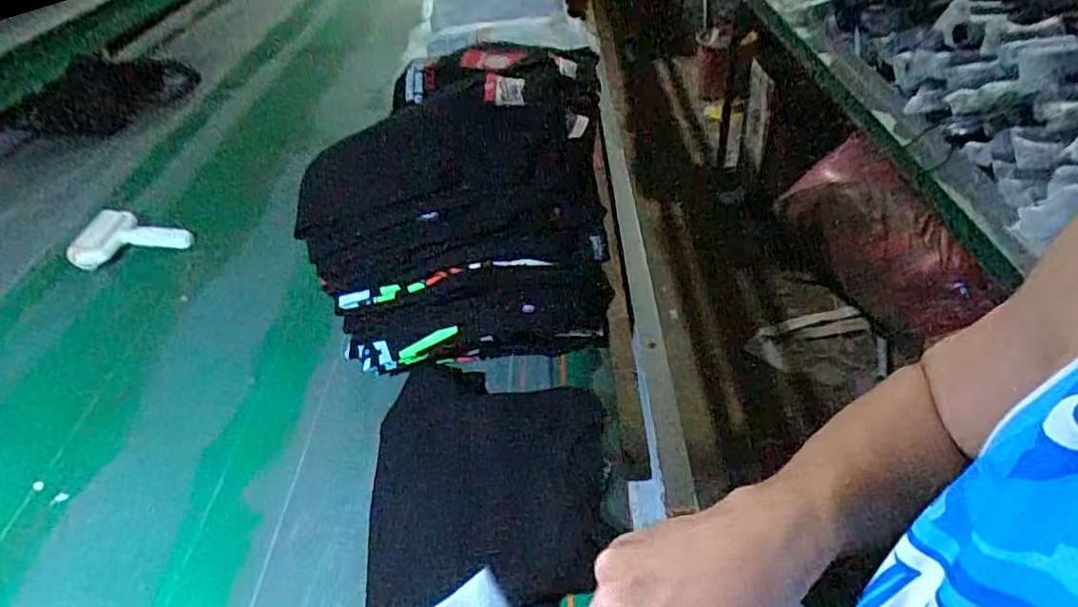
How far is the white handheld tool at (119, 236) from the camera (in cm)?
95.7
